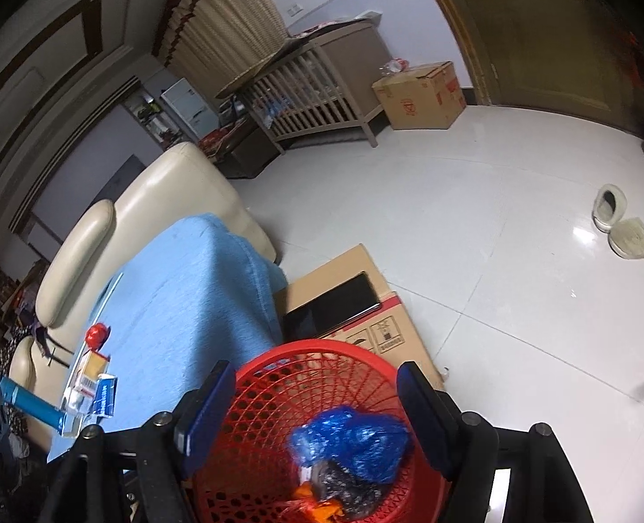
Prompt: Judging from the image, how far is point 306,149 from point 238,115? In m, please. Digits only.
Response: 1.51

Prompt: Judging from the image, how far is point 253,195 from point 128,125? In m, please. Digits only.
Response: 3.32

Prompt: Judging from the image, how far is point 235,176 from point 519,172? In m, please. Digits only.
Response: 2.63

